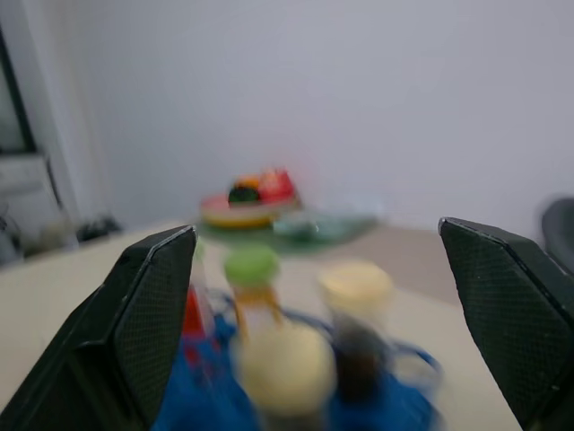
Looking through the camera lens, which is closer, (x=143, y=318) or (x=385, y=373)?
(x=143, y=318)

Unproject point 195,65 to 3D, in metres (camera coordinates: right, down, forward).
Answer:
(-0.214, -0.361, 0.847)

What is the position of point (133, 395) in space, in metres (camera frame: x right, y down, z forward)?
(-0.026, 0.032, 0.061)

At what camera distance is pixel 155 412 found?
0.069 m

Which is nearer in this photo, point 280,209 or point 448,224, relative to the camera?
point 448,224

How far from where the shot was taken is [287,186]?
0.747 metres

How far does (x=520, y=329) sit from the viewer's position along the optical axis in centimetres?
6.6

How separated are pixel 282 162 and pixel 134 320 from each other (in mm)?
726

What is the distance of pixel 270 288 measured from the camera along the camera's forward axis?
226 mm

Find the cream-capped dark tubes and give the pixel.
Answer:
(279, 360)

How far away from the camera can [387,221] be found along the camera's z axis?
63.1 centimetres

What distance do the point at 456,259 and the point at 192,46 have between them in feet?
2.922

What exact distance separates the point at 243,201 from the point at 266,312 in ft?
1.636

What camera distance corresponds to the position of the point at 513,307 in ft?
0.221

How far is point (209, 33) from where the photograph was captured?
2.621 ft

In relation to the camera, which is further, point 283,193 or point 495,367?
point 283,193

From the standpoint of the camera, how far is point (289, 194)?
746 millimetres

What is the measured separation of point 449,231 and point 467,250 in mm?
10
